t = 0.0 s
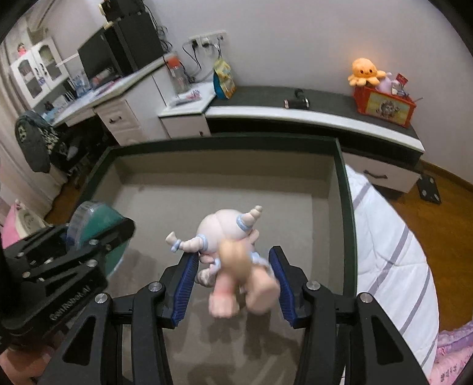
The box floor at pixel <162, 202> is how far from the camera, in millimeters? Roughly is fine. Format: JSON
{"estimate_mm": 209}

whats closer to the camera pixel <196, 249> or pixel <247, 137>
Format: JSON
{"estimate": "pixel <196, 249>"}

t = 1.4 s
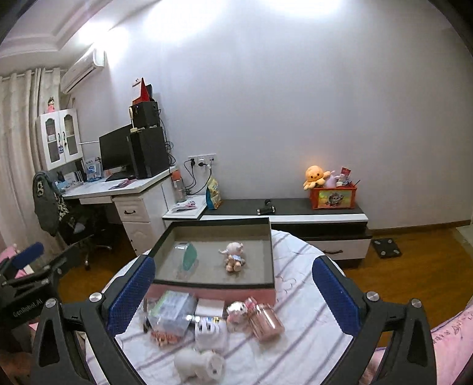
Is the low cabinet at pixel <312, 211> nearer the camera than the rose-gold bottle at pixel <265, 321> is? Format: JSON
{"estimate": false}

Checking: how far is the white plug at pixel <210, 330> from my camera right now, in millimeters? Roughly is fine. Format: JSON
{"estimate_mm": 210}

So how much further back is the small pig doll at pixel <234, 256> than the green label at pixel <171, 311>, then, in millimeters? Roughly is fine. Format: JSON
{"estimate_mm": 154}

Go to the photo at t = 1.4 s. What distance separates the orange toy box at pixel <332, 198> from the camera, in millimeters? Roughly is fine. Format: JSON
{"estimate_mm": 1175}

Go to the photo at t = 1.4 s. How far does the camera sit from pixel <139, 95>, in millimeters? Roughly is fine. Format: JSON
{"estimate_mm": 1140}

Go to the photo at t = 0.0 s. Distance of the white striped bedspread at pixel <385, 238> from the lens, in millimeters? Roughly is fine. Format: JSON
{"estimate_mm": 136}

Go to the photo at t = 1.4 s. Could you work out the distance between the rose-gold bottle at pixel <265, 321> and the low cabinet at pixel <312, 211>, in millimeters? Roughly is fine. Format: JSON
{"estimate_mm": 1093}

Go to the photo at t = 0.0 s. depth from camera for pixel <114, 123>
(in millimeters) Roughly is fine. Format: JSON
{"estimate_mm": 861}

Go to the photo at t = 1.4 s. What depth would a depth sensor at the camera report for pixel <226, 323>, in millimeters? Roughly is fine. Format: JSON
{"estimate_mm": 248}

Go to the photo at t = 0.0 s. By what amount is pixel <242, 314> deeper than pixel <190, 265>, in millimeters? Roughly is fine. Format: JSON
{"estimate_mm": 34}

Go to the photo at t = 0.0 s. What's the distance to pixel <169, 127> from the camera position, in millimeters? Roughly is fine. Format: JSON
{"estimate_mm": 1022}

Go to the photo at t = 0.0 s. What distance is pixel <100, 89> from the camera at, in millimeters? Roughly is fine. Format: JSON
{"estimate_mm": 850}

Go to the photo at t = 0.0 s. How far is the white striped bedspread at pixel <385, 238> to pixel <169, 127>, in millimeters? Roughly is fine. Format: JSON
{"estimate_mm": 1122}

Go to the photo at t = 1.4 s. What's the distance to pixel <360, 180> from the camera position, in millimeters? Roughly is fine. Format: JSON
{"estimate_mm": 1278}

